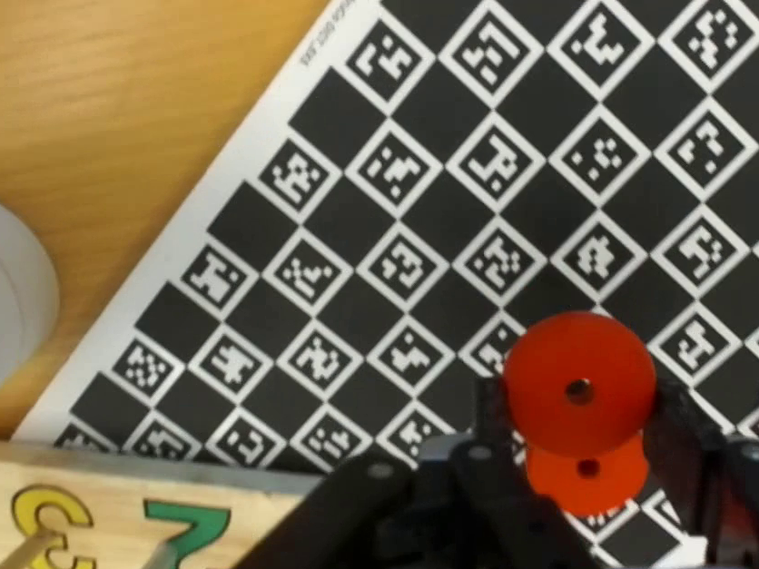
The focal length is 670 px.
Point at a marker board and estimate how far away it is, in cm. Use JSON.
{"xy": [547, 212], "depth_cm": 18.7}
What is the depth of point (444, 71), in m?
0.18
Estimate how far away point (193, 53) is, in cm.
18.2
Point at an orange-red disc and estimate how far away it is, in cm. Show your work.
Position in the image: (574, 358)
Edges: (563, 313), (598, 455)
Size in the image = sqrt((598 - 563)^2 + (455 - 313)^2) = 146 px
Physical size ≈ 3.6 cm
Distance = focal length * physical size / size in the image = 670 * 3.6 / 146 = 16.5 cm
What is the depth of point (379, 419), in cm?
21.1
